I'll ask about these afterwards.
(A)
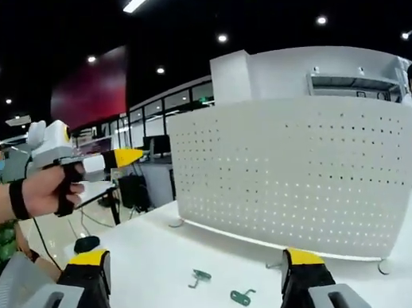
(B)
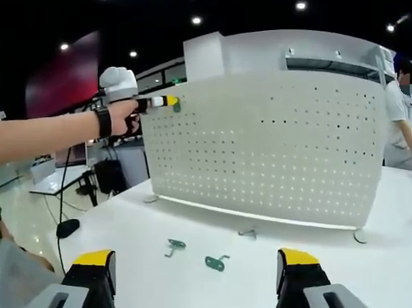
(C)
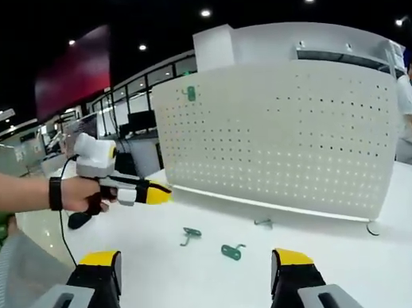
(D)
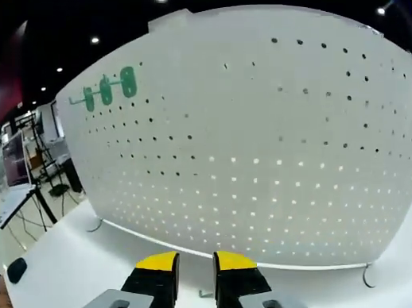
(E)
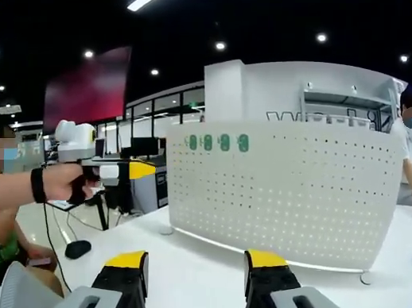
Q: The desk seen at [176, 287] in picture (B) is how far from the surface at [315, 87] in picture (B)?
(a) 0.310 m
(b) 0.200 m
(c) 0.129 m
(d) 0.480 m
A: d
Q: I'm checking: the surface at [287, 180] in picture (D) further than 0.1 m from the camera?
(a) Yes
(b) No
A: a
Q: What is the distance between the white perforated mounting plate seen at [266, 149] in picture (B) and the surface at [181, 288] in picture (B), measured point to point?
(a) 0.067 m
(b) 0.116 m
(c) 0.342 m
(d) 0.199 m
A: c
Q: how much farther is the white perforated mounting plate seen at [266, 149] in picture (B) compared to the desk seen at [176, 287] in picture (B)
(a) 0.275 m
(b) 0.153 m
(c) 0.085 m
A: b
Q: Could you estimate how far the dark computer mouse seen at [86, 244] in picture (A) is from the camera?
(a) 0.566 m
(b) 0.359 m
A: b
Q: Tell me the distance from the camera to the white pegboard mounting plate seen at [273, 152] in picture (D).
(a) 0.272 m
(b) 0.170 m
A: b
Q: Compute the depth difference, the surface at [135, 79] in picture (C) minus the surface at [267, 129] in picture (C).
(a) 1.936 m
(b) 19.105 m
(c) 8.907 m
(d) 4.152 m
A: d
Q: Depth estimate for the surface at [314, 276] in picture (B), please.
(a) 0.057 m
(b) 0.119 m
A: a
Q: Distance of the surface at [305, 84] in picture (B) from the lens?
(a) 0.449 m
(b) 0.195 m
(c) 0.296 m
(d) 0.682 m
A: c
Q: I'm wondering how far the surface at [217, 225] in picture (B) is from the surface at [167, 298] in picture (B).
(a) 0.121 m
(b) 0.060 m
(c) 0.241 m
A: c
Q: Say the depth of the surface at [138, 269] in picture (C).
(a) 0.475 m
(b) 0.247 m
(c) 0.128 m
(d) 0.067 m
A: b
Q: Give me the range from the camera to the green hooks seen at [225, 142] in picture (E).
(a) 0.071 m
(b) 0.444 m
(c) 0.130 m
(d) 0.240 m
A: b
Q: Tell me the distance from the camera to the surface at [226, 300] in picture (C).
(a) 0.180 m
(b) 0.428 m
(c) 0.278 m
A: a
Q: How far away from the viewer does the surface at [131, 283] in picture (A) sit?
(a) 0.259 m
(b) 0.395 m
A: a
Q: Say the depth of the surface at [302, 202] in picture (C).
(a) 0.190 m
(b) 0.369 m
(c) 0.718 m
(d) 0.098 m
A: b
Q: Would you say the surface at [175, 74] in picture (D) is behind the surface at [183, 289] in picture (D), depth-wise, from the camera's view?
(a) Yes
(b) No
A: b
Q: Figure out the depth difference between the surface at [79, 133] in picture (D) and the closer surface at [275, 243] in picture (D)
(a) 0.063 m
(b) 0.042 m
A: a
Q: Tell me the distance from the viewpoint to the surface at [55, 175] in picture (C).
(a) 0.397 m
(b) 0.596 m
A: b
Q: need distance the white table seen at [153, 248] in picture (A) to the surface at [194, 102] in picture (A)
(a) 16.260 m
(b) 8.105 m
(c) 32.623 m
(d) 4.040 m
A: d
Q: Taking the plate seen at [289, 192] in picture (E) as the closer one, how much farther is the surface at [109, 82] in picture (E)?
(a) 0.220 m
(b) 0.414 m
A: a
